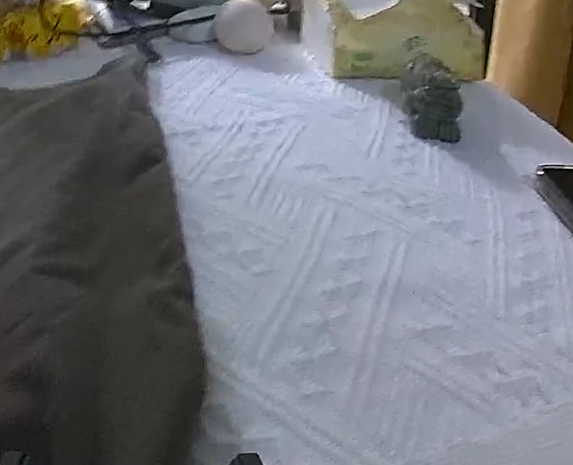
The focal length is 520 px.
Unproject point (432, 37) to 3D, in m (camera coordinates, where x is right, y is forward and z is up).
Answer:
(0.108, 0.335, 0.137)

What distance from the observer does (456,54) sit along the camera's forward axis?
0.346 m

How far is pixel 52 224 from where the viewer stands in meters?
0.188

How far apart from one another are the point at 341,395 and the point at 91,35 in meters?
0.381

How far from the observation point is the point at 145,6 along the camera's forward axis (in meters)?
0.420

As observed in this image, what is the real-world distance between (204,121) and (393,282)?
0.151m

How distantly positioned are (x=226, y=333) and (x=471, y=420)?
0.275 feet

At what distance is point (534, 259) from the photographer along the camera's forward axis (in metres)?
0.207

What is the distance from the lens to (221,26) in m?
0.374

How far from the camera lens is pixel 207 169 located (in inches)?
9.66

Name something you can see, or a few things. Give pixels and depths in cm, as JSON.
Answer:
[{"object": "yellow packet", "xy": [35, 26], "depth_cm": 39.0}]

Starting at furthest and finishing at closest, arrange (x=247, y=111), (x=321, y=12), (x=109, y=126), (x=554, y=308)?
(x=321, y=12)
(x=247, y=111)
(x=109, y=126)
(x=554, y=308)

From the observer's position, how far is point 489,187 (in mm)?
249

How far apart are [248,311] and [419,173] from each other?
0.126 metres

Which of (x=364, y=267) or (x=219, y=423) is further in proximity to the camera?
(x=364, y=267)

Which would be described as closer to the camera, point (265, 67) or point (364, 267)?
point (364, 267)

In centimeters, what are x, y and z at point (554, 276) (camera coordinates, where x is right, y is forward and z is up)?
(11.6, 19.9, -1.2)

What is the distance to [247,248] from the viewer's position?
7.87 inches
